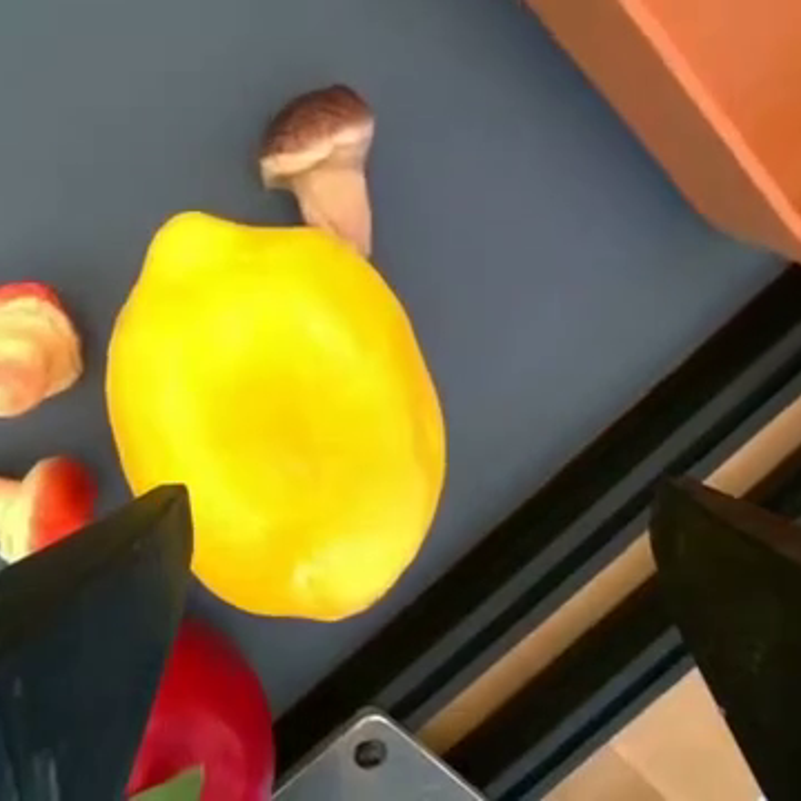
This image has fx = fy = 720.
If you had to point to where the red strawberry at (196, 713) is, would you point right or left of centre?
left
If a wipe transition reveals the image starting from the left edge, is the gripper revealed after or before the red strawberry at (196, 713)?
after
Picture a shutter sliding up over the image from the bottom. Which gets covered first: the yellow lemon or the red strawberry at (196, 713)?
the red strawberry
